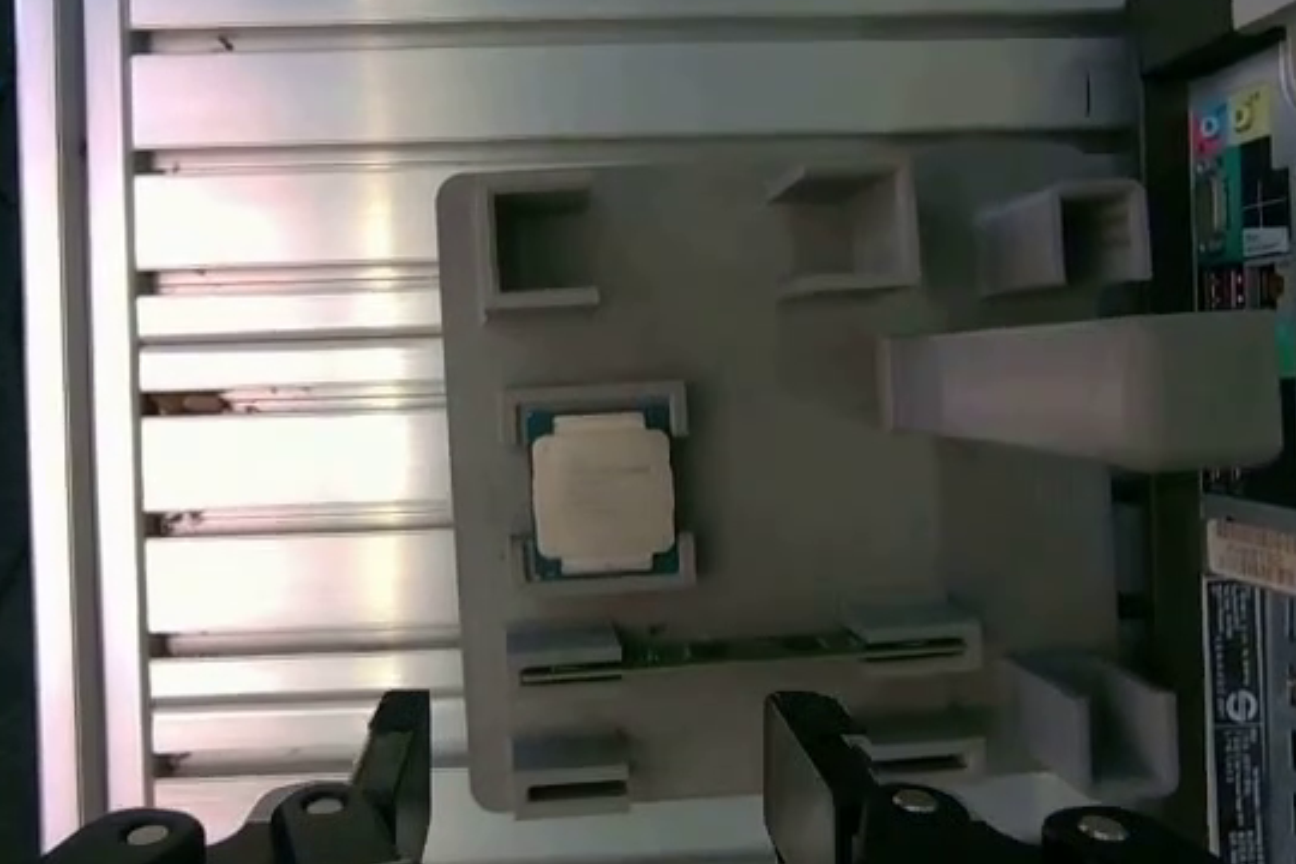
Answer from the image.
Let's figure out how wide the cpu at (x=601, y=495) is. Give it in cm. ~4.4 centimeters.
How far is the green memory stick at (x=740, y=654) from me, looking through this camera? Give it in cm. ~29.8 centimeters.
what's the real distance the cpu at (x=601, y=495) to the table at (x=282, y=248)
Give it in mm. ~131 millimeters.
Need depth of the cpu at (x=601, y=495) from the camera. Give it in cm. ~29.3 centimeters.
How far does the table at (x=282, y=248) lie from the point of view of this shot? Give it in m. ~0.312 meters.
